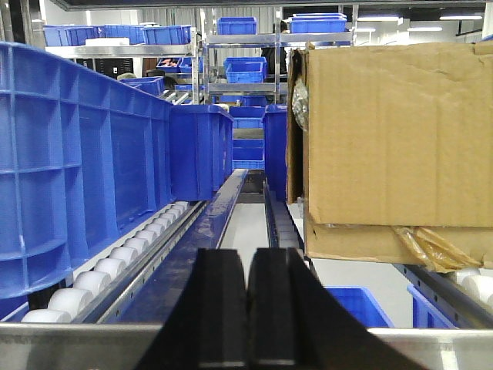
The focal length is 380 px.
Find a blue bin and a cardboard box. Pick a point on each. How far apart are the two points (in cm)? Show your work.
Blue bin: at (276, 113), depth: about 65.5 cm
Cardboard box: at (394, 146), depth: about 32.5 cm
Difference in the image plane: about 10.9 cm
Depth difference = 65.5 - 32.5 = 33.0 cm
Total distance = sqrt(difference in the image plane^2 + depth difference^2) = sqrt(10.9^2 + 33.0^2) = 34.8 cm
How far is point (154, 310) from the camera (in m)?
0.30
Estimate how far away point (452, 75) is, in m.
0.32
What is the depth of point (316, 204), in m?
0.34
